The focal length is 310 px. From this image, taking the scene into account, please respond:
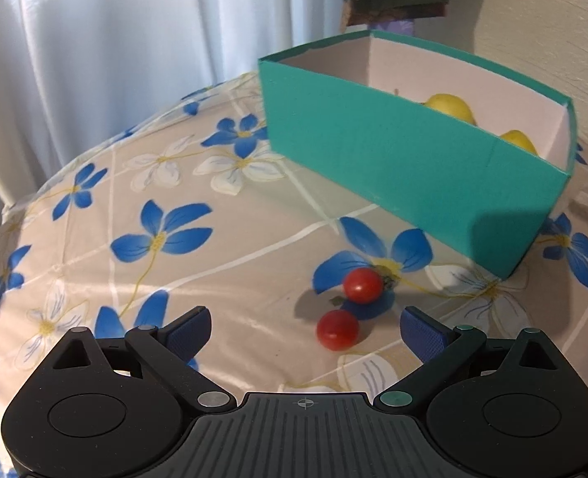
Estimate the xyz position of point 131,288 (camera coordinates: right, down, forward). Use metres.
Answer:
(-0.142, 0.043, 0.241)

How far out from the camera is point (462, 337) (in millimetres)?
84

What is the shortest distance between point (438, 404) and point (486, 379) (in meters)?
0.016

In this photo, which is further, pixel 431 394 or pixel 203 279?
pixel 203 279

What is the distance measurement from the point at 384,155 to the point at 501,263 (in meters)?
0.129

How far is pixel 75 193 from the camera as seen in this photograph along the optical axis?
0.347 m

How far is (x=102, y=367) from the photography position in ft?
0.219

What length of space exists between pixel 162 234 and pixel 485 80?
40.3cm

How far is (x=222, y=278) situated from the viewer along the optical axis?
24.1 centimetres

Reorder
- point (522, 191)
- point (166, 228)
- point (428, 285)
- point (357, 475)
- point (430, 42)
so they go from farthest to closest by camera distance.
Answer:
1. point (430, 42)
2. point (166, 228)
3. point (428, 285)
4. point (522, 191)
5. point (357, 475)

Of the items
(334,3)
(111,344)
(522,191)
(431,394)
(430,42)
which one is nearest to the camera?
(431,394)

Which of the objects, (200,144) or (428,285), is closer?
(428,285)

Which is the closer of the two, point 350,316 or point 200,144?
point 350,316

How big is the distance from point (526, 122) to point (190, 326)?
397 mm

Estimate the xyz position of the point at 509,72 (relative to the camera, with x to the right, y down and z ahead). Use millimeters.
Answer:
(248, -193, 256)

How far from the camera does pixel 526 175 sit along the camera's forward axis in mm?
151

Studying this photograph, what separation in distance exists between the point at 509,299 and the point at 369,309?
4.60 inches

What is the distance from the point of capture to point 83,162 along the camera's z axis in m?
0.415

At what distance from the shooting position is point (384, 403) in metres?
0.058

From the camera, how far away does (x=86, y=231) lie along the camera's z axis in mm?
295

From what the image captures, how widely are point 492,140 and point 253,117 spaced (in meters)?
0.331

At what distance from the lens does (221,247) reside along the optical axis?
262mm

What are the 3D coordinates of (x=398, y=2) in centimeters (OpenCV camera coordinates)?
(15.5, -35.7, 34.9)
